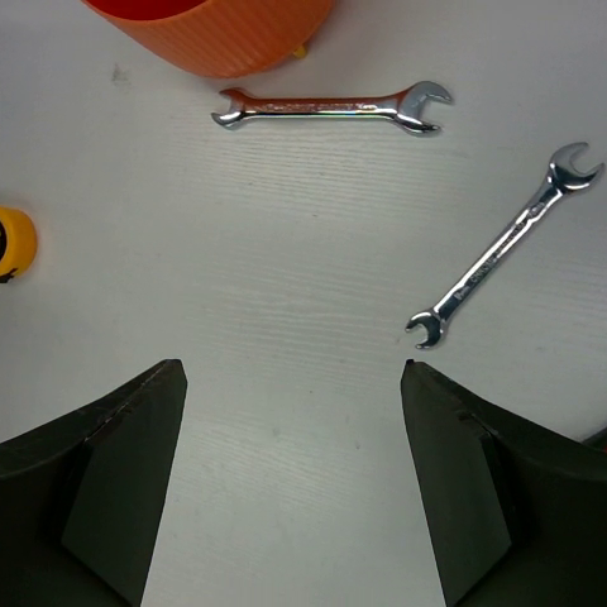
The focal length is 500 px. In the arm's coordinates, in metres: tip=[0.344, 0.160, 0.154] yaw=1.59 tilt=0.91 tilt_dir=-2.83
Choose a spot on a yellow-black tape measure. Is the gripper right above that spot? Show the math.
Yellow-black tape measure: pixel (0, 234)
Going straight down, the gripper lands at: (386, 337)
Offset right in the image ~ -0.289 m
Offset up in the image ~ 0.075 m
Image right, in the arm's axes = (cos(yaw), sin(yaw)) = (cos(1.59), sin(1.59)) = (-0.019, 1.000)
Image up, in the arm's axes = (-sin(yaw), cos(yaw)) = (-1.000, -0.019)
Move = offset right * image right + offset up * image up = -0.289 * (-0.019, 1.000) + 0.075 * (-1.000, -0.019) = (-0.070, -0.290) m
Goal = tip + move = (0.344, 0.160) + (-0.070, -0.290) = (0.274, -0.130) m
Distance to move = sqrt((-0.070)**2 + (-0.290)**2) = 0.298 m
Lined up (within 0.02 m)? 0.298 >= 0.02, so no
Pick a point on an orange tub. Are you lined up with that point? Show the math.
Orange tub: pixel (214, 38)
Going straight down, the gripper lands at: (386, 337)
Offset right in the image ~ -0.071 m
Offset up in the image ~ 0.153 m
Image right, in the arm's axes = (cos(yaw), sin(yaw)) = (cos(1.59), sin(1.59)) = (-0.019, 1.000)
Image up, in the arm's axes = (-sin(yaw), cos(yaw)) = (-1.000, -0.019)
Move = offset right * image right + offset up * image up = -0.071 * (-0.019, 1.000) + 0.153 * (-1.000, -0.019) = (-0.152, -0.074) m
Goal = tip + move = (0.344, 0.160) + (-0.152, -0.074) = (0.192, 0.086) m
Distance to move = sqrt((-0.152)**2 + (-0.074)**2) = 0.169 m
Lined up (within 0.02 m)? 0.169 >= 0.02, so no
